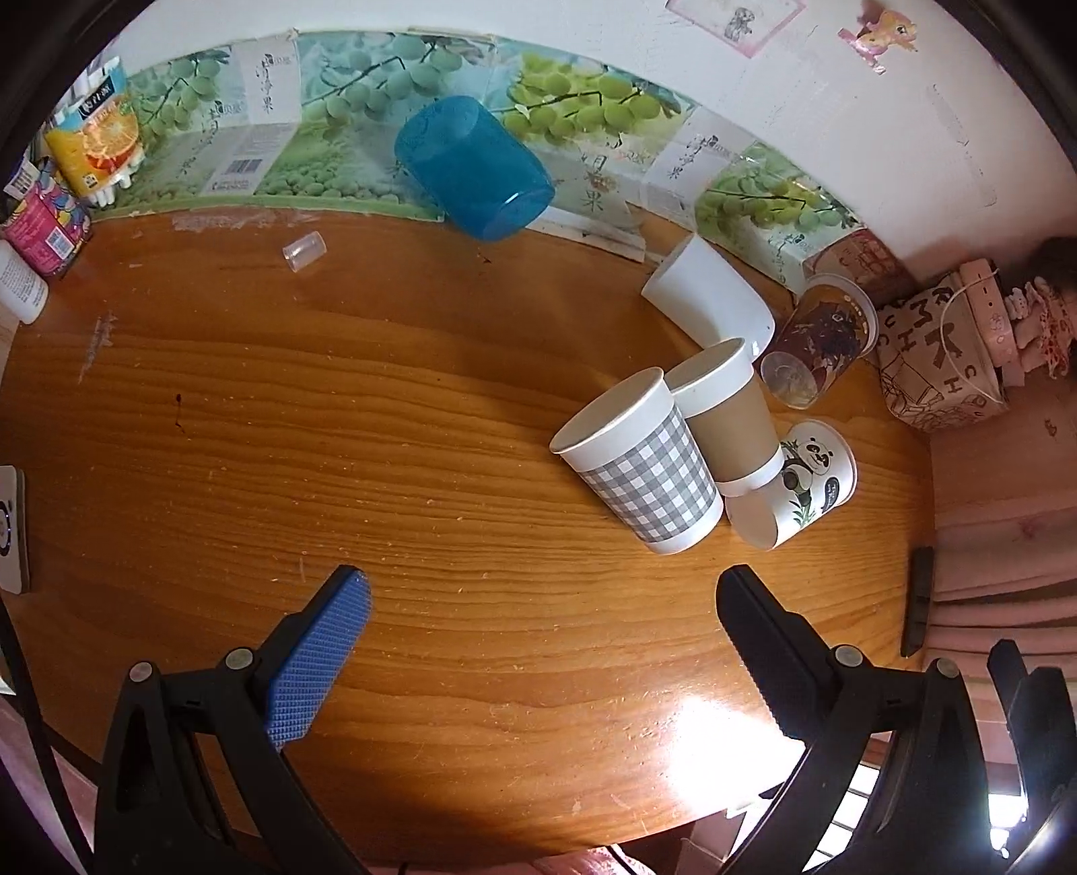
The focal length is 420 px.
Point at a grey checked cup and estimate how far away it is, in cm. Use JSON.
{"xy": [640, 472], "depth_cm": 18.8}
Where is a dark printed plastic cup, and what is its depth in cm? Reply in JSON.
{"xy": [818, 344], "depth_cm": 25.4}
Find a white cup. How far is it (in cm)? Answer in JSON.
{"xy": [711, 297], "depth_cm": 23.8}
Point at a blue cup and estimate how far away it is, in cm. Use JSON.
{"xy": [472, 169], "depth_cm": 20.3}
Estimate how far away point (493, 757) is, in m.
0.193
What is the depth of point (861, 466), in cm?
33.8
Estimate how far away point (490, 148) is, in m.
0.201
